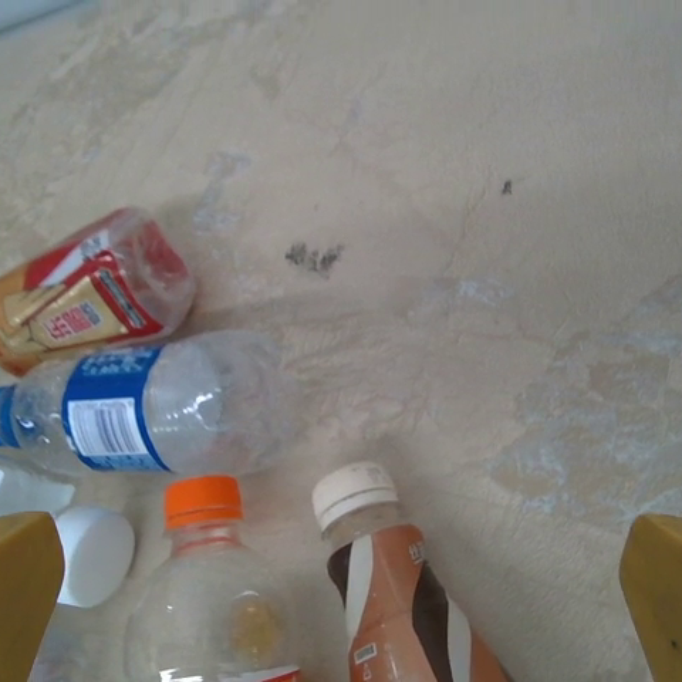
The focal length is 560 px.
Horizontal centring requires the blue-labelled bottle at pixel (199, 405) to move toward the right.
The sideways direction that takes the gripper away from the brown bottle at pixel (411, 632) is left.
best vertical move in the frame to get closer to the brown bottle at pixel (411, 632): down
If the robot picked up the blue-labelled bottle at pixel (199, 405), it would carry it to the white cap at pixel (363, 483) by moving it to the right in the frame.
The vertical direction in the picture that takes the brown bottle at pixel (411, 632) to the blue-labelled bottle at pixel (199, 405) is up.
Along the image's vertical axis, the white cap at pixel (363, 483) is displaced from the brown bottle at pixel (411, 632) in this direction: up.
